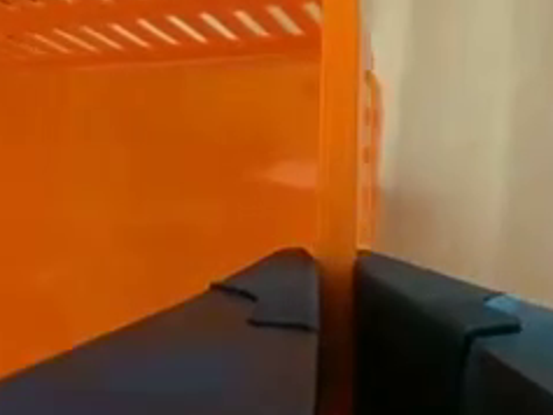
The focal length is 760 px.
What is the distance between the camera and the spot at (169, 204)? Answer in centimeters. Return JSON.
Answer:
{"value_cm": 18.1}
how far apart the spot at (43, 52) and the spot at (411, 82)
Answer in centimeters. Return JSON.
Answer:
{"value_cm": 12.1}
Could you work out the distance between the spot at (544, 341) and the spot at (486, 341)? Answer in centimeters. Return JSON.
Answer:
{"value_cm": 0.5}
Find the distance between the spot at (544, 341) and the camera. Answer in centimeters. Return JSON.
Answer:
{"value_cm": 6.3}
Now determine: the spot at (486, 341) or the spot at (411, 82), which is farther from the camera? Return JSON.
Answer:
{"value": "spot at (411, 82)"}
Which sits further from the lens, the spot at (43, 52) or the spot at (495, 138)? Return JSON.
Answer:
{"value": "spot at (495, 138)"}
